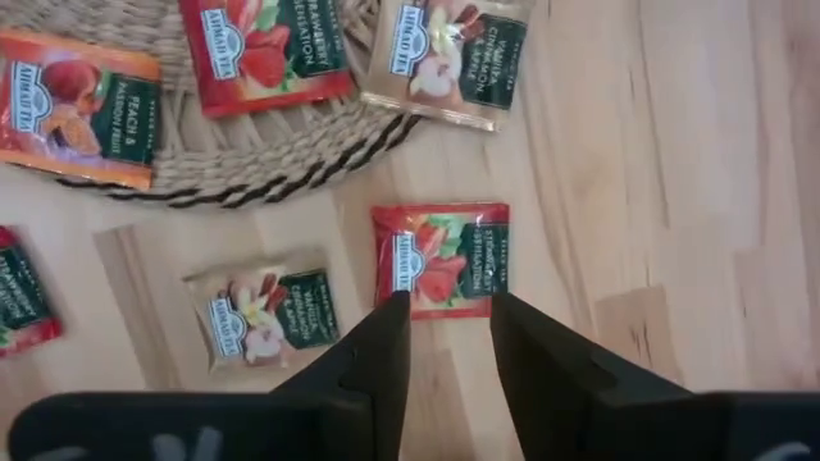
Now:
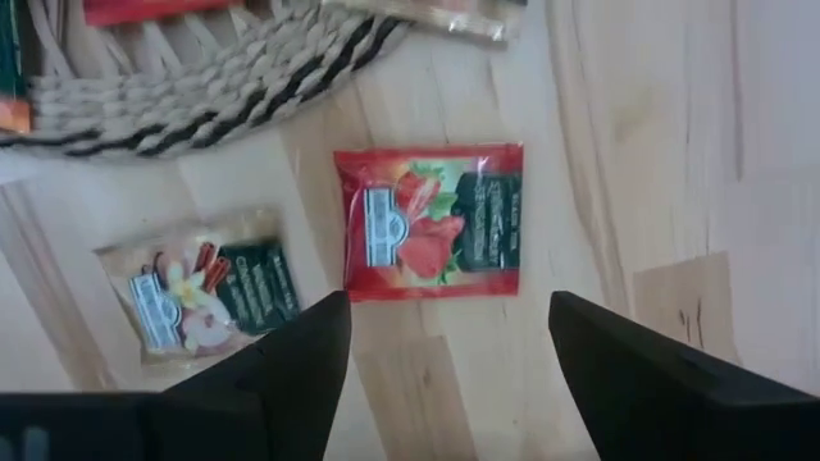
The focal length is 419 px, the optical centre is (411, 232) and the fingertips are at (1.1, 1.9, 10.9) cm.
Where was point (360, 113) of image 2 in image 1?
[391, 180]
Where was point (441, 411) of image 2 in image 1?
[446, 413]
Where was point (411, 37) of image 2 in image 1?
[430, 128]
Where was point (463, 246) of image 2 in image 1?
[465, 278]
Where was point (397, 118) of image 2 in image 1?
[418, 184]
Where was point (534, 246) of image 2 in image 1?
[518, 279]
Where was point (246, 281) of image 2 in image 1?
[299, 304]
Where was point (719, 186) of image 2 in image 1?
[654, 233]
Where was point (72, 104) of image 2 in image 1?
[181, 169]
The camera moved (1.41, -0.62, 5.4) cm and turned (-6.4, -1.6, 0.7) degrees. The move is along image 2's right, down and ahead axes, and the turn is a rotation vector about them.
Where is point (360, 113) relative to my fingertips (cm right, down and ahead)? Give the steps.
In image 1: (391, 180)
Lens distortion: small
Without the rotation = (391, 180) rotated by (6.4, 1.6, -0.7) degrees = (402, 132)
Disparity in x = 402 - 360 = 42 px
Pixels from centre = 402 - 411 = -9 px
Depth = (focal length × move right - pixels from centre × move ahead) / disparity = (419 × 1.41 - (-9) × 5.4) / 42 = (590.79 - (-48.6)) / 42 = 639.39 / 42 = 15.2 cm
Right of the camera = (x - centre x) × depth / focal length = (360 - 411) × 15.2 / 419 = -1.9 cm
Down from the camera = (y - centre y) × depth / focal length = (113 - 232) × 15.2 / 419 = -4.3 cm
Offset = (right, down, depth) - fingertips = (-1.9, -4.3, 15.2) - (1.1, 1.9, 10.9) = (-3.0, -6.2, 4.3) cm
Between the fingers? no
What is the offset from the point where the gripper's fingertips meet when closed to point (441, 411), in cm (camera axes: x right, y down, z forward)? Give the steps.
In image 1: (446, 413)
Lens distortion: small
Without the rotation = (446, 413) rotated by (6.4, 1.6, -0.7) degrees = (458, 360)
Disparity in y = 360 - 411 = -51 px
Pixels from centre = 360 - 232 = 128 px
Depth = (focal length × move down - pixels from centre × move ahead) / disparity = (419 × (-0.62) - 128 × 5.4) / (-51) = (-259.78 - 691.2) / (-51) = -950.98 / (-51) = 18.6 cm
Right of the camera = (x - centre x) × depth / focal length = (441 - 411) × 18.6 / 419 = 1.3 cm
Down from the camera = (y - centre y) × depth / focal length = (411 - 232) × 18.6 / 419 = 7.9 cm
Offset = (right, down, depth) - fingertips = (1.3, 7.9, 18.6) - (1.1, 1.9, 10.9) = (0.2, 6.0, 7.7) cm
Between the fingers? no
